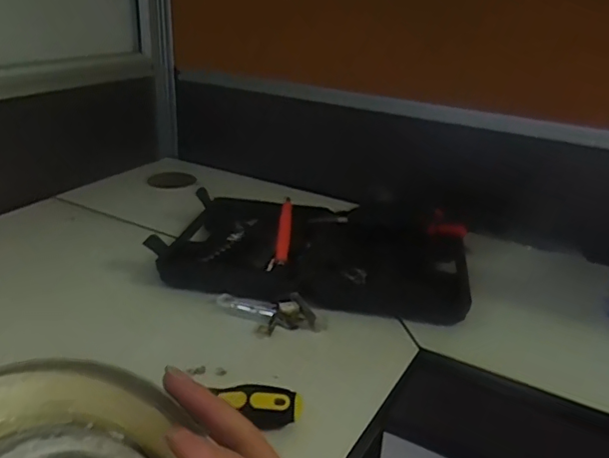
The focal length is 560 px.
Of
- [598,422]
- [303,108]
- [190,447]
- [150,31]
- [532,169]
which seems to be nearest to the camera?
[190,447]

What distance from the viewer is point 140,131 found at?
101.1 cm

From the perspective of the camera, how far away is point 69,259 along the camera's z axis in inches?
27.40

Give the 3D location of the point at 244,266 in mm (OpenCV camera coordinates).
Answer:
(-68, 42, 636)

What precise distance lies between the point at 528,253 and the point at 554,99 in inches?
8.50

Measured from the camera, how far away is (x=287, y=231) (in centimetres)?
71.2

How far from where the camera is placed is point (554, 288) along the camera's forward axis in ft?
2.222

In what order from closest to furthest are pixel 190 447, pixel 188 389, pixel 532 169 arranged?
pixel 190 447 < pixel 188 389 < pixel 532 169

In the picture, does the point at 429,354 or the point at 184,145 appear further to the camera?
the point at 184,145

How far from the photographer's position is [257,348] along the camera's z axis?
0.549 meters

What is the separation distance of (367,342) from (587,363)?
0.696ft

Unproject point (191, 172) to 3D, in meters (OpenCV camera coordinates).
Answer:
(-0.194, -0.097, 0.966)

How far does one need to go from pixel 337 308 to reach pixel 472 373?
0.487 ft

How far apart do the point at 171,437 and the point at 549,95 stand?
19.55 inches

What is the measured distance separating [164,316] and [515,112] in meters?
0.462

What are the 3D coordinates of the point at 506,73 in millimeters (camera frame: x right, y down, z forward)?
(204, -157, 569)

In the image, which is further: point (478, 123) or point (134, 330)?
point (478, 123)

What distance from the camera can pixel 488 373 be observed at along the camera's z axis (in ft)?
1.659

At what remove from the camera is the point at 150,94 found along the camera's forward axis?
99.4 centimetres

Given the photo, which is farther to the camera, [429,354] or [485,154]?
[485,154]

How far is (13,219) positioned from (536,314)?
2.277ft

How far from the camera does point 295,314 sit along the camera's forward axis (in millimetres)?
571

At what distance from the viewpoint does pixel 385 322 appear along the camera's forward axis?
1.850 feet
